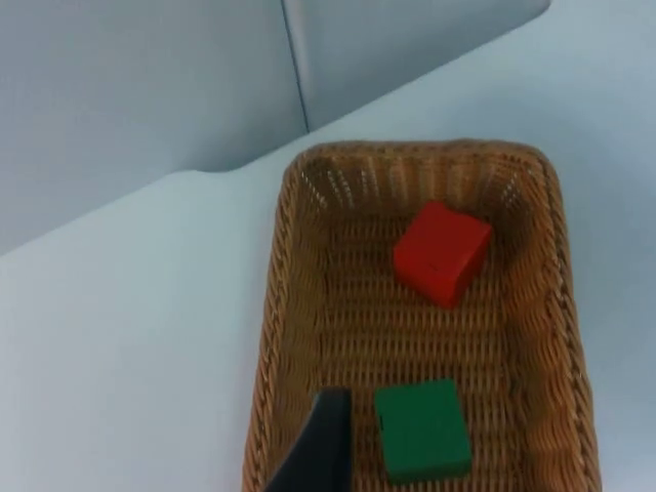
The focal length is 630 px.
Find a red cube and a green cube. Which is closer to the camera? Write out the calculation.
Red cube: pixel (441, 254), depth ≈ 42.0 cm
Green cube: pixel (422, 428), depth ≈ 36.3 cm
Compare the depths: 36.3 < 42.0
Closer: green cube
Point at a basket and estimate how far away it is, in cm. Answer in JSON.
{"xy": [275, 308], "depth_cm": 41.0}
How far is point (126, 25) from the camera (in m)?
0.43
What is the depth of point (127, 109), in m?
0.48
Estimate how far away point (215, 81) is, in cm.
50.5
